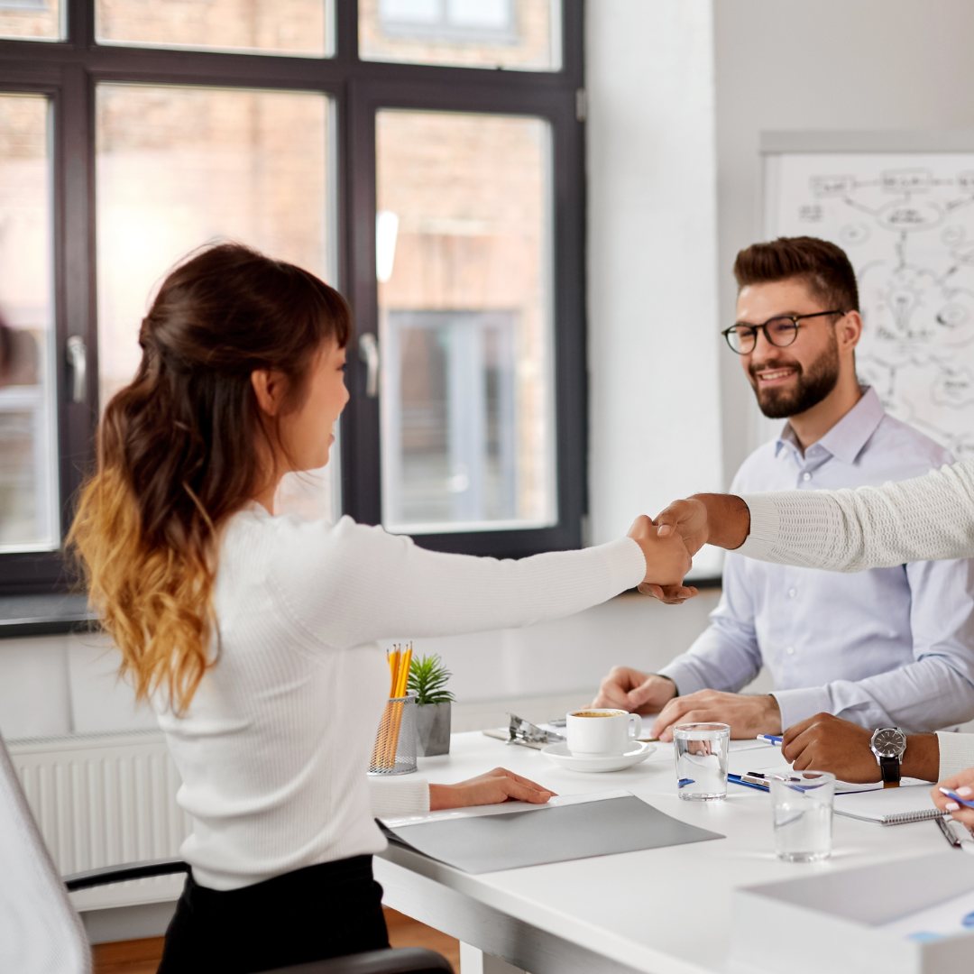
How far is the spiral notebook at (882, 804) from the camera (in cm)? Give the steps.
Edge pixels: (834, 812), (932, 801)
Actual size parallel to the image plane: about 12.1 cm
Size in the image = sqrt((932 - 834)^2 + (812 - 801)^2) = 99 px
Focal length: about 1170 px
Distance = focal length * actual size / size in the image = 1170 * 12.1 / 99 = 143.0 cm
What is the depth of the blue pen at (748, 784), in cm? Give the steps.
Edge pixels: (727, 777), (768, 787)
Actual size parallel to the image plane: about 5.7 cm
Size in the image = sqrt((768 - 727)^2 + (787 - 777)^2) = 42 px
Distance = focal length * actual size / size in the image = 1170 * 5.7 / 42 = 158.8 cm
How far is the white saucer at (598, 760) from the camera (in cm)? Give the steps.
Edge pixels: (540, 751), (655, 748)
Actual size parallel to the image plane: about 16.2 cm
Size in the image = sqrt((655 - 540)^2 + (751 - 748)^2) = 115 px
Distance = focal length * actual size / size in the image = 1170 * 16.2 / 115 = 164.8 cm
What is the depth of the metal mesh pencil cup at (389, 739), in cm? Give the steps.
Edge pixels: (392, 698), (392, 774)
Actual size parallel to the image plane: about 10.7 cm
Size in the image = 774 - 698 = 76 px
Distance = focal length * actual size / size in the image = 1170 * 10.7 / 76 = 164.7 cm
